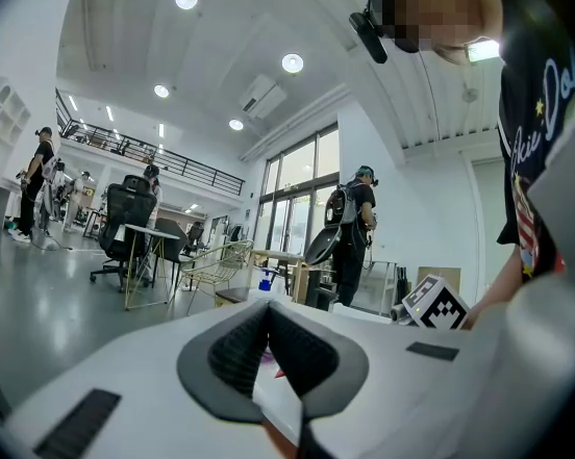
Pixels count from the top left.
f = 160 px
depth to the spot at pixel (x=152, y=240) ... 128 cm
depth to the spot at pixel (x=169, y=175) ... 428 cm
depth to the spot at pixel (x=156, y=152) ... 402 cm
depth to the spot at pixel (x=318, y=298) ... 49 cm
